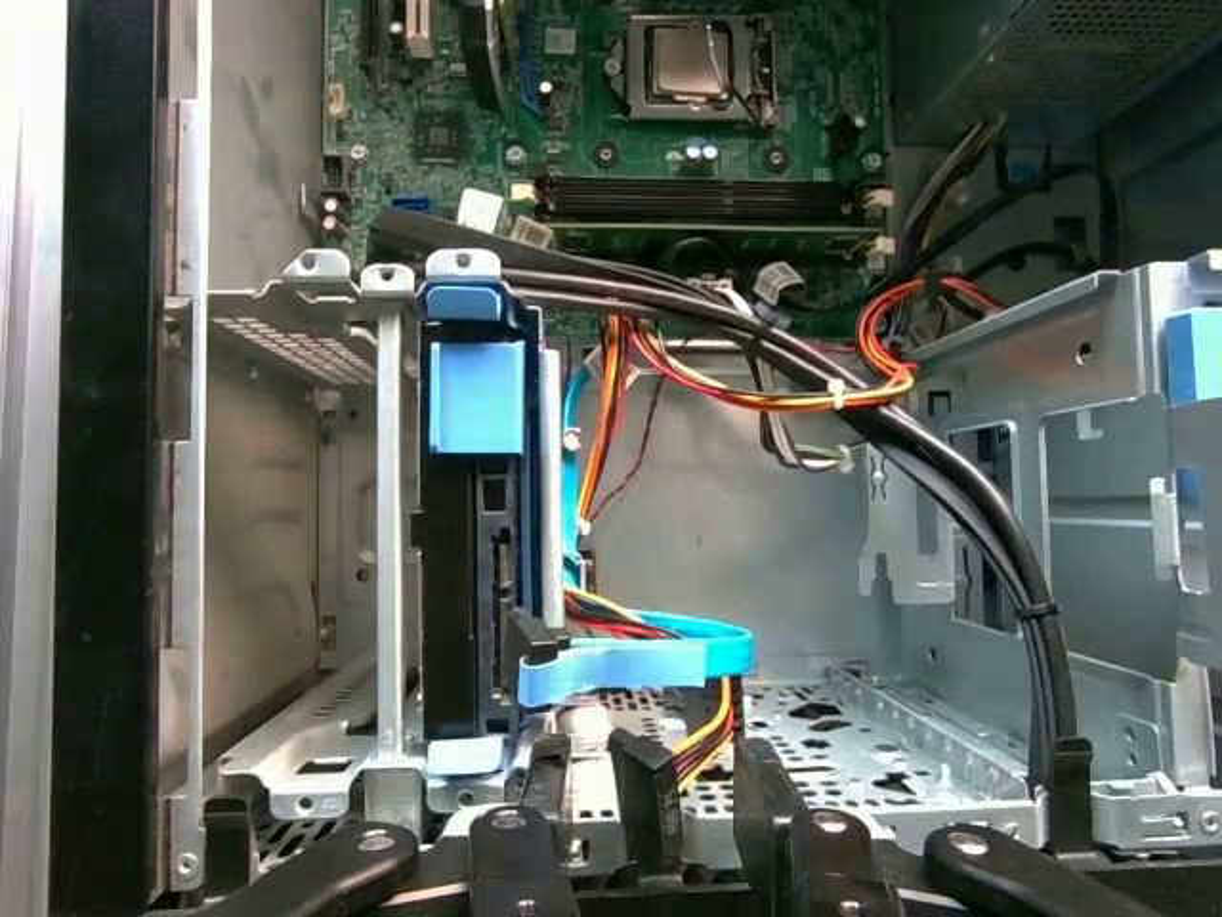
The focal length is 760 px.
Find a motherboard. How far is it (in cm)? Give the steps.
Pixel: (690, 138)
Edges: (323, 167), (884, 167)
Size in pixels = 884 - 323 = 561 px
Actual size ≈ 24.0 cm
Depth = focal length × actual size / size in pixels = 760 × 24.0 / 561 = 32.5 cm
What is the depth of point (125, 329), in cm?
15.6
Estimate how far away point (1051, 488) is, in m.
0.294
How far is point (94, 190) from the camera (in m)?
0.156
